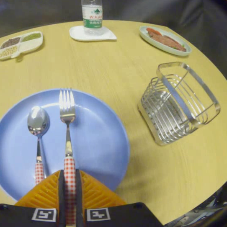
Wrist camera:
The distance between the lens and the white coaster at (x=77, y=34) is 37.3 cm.
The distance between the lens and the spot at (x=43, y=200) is 7.1 cm.
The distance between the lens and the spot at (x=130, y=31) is 45.0 cm.
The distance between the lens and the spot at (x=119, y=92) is 26.7 cm.
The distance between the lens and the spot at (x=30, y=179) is 14.7 cm.
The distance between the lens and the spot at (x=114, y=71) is 29.7 cm.
